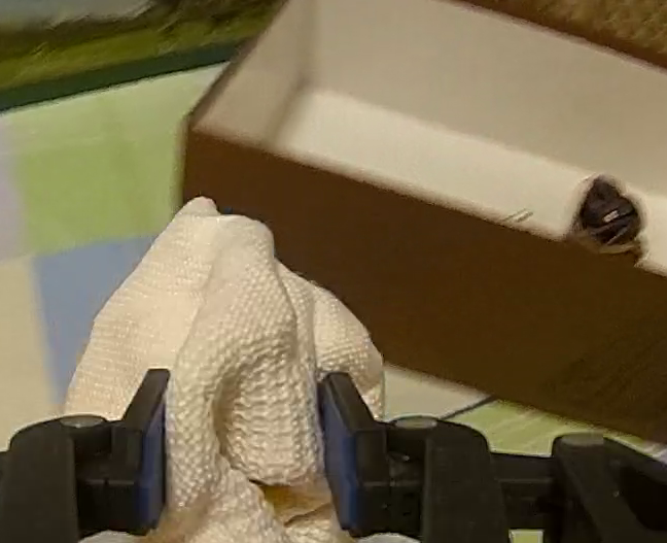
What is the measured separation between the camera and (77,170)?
1.610ft

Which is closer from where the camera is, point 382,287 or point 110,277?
point 382,287

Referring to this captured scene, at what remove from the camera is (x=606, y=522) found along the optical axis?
0.078 metres

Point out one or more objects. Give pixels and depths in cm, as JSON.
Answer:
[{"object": "open brown box", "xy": [530, 310], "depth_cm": 36.8}, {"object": "bunched white cloth", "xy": [244, 360], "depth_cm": 13.6}]

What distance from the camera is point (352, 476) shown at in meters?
0.109

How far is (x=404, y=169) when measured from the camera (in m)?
0.551

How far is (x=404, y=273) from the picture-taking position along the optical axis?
0.373 m

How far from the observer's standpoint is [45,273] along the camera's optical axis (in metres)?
0.425

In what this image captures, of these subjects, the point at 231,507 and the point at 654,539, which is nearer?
the point at 654,539

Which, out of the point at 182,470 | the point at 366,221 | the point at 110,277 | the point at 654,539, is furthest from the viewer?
the point at 110,277

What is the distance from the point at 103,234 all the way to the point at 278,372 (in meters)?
0.344

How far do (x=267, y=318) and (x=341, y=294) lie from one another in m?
0.255

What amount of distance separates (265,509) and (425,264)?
0.796 feet

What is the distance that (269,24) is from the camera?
0.449 metres

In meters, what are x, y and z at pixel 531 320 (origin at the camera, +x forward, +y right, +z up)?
(0.372, 0.098, -0.025)

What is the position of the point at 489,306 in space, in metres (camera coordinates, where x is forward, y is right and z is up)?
(0.373, 0.077, -0.018)

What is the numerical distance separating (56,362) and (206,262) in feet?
0.878

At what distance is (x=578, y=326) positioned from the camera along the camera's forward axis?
366 millimetres
